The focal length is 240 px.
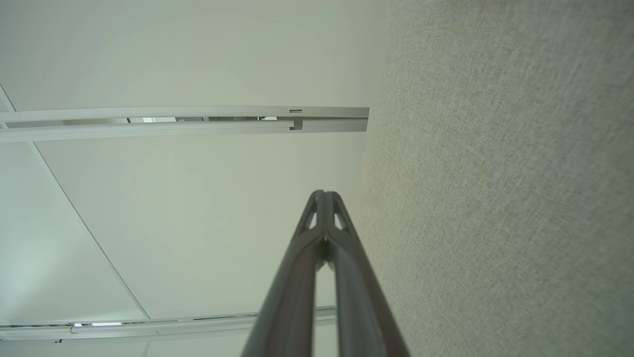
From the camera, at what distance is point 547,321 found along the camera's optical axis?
12.2 cm

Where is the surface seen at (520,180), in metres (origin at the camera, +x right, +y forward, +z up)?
(0.118, 0.136, -0.003)

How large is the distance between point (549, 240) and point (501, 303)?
0.189 ft

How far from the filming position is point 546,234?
0.122 meters

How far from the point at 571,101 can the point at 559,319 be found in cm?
10.7

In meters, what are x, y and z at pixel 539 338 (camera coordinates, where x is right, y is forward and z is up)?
(0.123, 0.126, -0.089)

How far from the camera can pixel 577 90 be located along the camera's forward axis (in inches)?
4.15

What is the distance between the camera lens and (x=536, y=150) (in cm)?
12.7

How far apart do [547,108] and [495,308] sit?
127 mm

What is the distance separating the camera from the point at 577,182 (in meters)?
0.107

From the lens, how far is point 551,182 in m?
0.119

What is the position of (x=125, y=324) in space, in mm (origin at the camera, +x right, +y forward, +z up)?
(-560, 698, -437)

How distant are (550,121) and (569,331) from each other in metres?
0.104

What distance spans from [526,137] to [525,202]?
3.6 cm

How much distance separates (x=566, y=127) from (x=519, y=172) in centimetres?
3.3

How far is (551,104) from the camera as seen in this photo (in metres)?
0.117

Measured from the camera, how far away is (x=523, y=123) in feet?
0.440

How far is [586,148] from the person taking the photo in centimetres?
10.3
